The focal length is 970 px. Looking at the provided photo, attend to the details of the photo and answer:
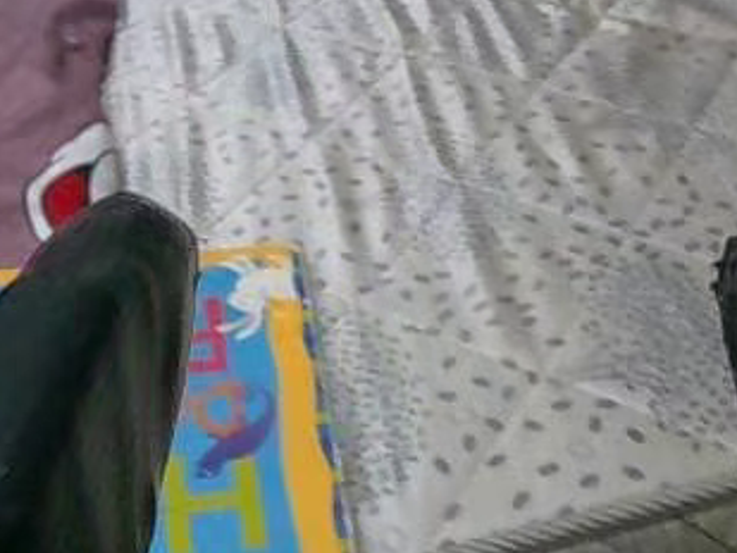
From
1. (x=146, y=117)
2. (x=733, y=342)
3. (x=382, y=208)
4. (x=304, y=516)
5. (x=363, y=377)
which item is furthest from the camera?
(x=146, y=117)

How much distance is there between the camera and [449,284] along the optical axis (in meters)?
0.465

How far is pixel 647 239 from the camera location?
474 millimetres

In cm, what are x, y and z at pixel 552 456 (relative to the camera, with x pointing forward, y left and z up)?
(39.4, -7.4, -7.2)

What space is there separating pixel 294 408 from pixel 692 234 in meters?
0.215

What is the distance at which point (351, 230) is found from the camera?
19.60 inches

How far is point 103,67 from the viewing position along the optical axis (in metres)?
0.609

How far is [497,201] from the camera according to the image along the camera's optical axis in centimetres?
50.2

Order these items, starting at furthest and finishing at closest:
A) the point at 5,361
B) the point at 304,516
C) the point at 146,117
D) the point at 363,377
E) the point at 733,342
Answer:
the point at 146,117
the point at 363,377
the point at 304,516
the point at 733,342
the point at 5,361

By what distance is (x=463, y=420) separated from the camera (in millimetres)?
410

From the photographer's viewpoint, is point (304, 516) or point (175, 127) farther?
point (175, 127)

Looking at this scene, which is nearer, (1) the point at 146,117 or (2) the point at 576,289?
(2) the point at 576,289

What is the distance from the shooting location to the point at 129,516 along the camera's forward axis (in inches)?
3.24

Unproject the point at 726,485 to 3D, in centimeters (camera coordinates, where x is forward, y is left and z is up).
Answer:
(37.6, -13.7, -7.9)

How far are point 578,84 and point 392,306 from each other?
0.205 metres

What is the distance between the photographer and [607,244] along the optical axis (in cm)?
47.5

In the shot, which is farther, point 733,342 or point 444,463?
point 444,463

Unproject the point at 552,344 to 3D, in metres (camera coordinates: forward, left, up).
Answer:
(0.433, -0.082, -0.030)

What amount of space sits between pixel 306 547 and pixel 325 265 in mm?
157

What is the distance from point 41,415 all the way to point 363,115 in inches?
20.15

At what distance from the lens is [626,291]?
17.75 inches

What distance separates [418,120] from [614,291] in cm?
16.8

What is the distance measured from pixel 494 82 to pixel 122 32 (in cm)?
25.9
